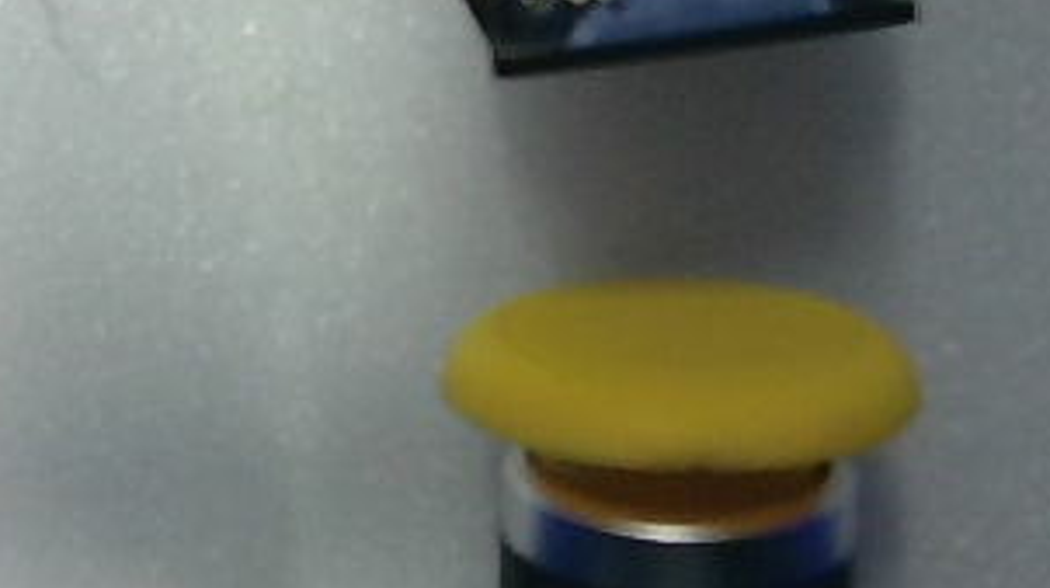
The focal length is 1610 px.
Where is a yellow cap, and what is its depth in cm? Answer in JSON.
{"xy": [644, 374], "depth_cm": 13.3}
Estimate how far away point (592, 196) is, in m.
0.153
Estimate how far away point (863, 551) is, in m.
0.156
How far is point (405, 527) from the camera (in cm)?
15.6
